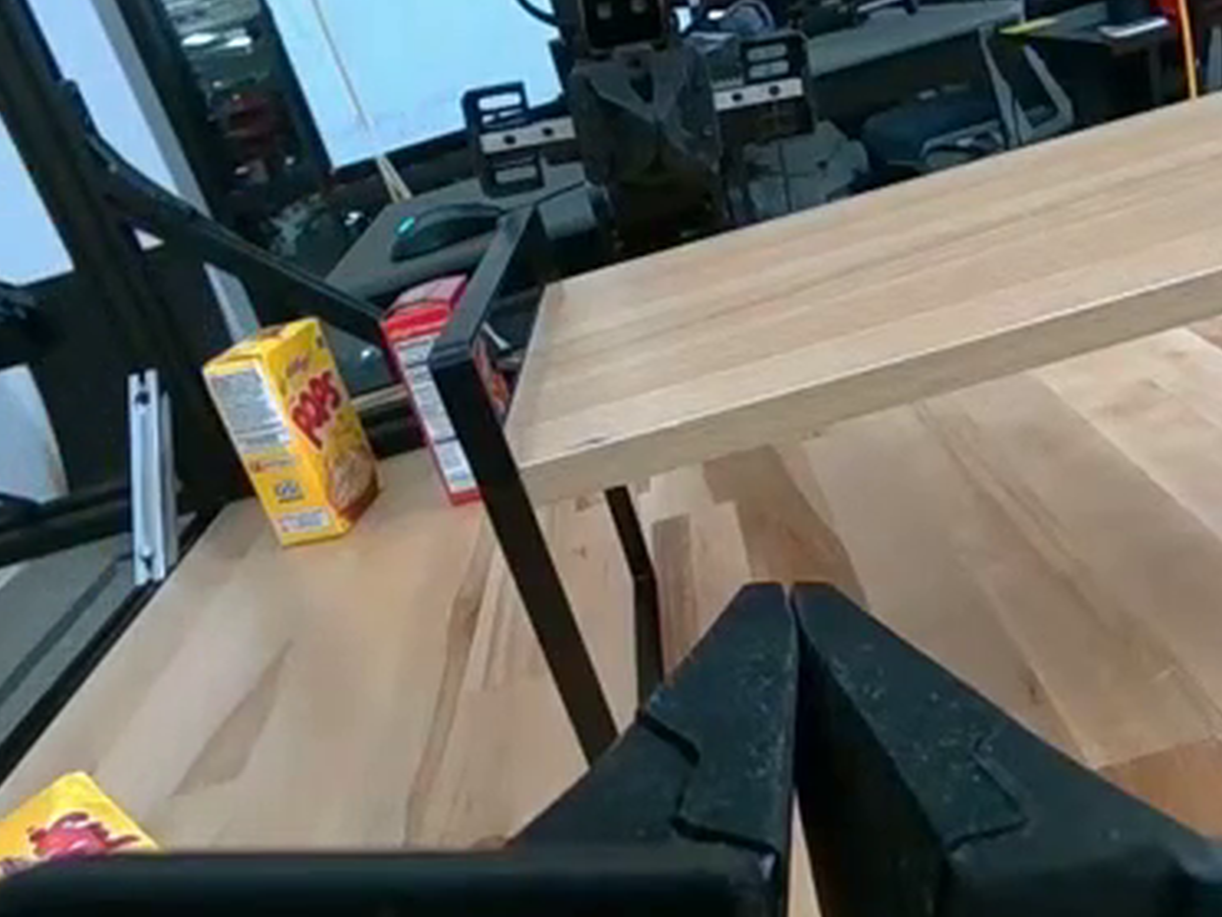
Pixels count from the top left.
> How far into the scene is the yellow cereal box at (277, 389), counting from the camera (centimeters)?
62.4
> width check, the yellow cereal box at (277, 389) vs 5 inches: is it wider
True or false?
False.
